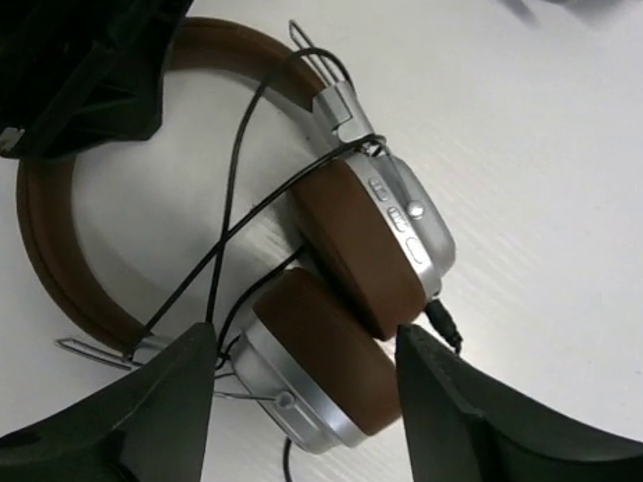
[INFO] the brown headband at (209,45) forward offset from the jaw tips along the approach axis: 145 mm.
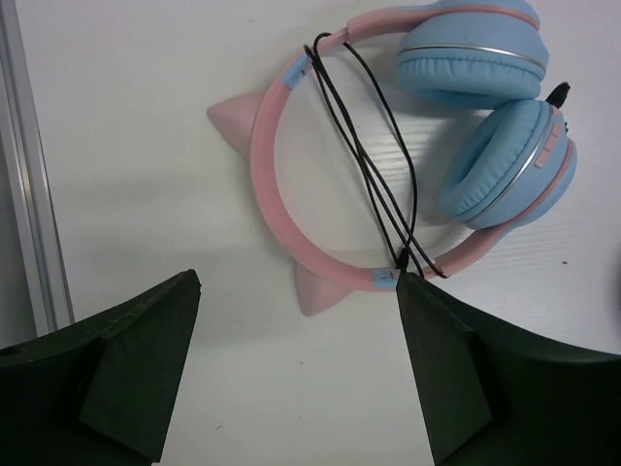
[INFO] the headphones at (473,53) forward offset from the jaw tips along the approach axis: 122 mm.
